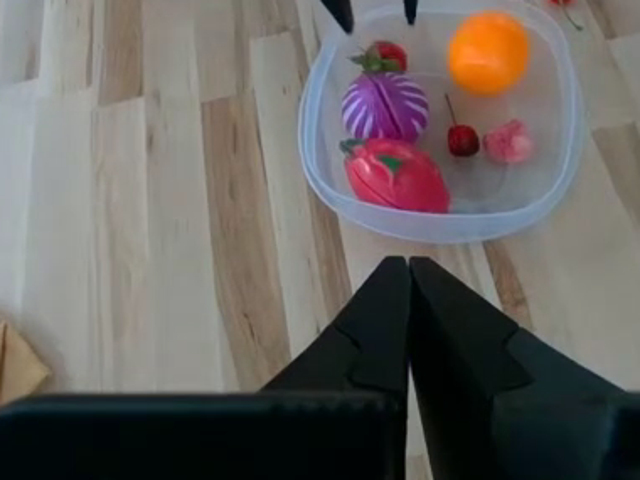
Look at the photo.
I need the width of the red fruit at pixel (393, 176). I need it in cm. 4.1cm
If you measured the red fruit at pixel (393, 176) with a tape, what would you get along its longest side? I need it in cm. 6.1cm
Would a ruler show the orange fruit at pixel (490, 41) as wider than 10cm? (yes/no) No
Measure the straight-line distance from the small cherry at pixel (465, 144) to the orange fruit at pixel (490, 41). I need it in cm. 6.9cm
